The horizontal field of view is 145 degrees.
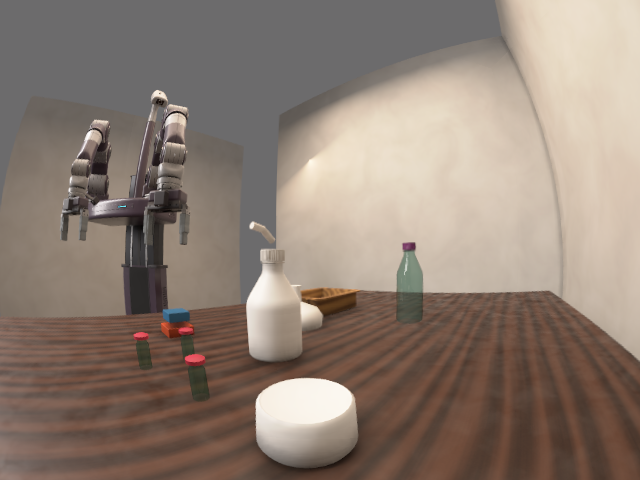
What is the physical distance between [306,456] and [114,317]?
708mm

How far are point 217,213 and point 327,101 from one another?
1941mm

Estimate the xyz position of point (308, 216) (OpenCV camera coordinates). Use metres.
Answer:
(-0.105, -0.215, 2.313)

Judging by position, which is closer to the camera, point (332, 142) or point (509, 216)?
point (509, 216)

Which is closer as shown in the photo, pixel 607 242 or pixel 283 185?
pixel 607 242

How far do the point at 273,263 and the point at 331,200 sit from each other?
1786 mm

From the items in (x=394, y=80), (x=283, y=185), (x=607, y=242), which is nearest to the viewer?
(x=607, y=242)

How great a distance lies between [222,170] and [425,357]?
11.105 ft

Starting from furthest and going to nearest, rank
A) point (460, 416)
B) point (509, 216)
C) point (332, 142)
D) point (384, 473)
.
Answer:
point (332, 142) → point (509, 216) → point (460, 416) → point (384, 473)

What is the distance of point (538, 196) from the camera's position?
3.744 ft

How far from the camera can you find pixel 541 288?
110.8cm

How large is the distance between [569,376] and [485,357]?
154 mm

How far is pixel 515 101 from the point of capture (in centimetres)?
119.0

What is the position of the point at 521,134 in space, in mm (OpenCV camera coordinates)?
(1320, -691, 1191)

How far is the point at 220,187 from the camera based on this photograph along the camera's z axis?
10.351 feet

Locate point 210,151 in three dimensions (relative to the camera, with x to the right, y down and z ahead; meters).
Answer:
(-1.462, -1.181, 3.033)

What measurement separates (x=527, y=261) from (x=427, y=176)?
2.930 feet

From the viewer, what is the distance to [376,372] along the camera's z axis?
0.34 metres

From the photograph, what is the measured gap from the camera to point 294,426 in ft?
0.50

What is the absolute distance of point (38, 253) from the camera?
1.35 m

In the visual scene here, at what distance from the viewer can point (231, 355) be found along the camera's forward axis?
402 mm

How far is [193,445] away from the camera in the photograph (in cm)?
15.6

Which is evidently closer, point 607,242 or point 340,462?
point 340,462
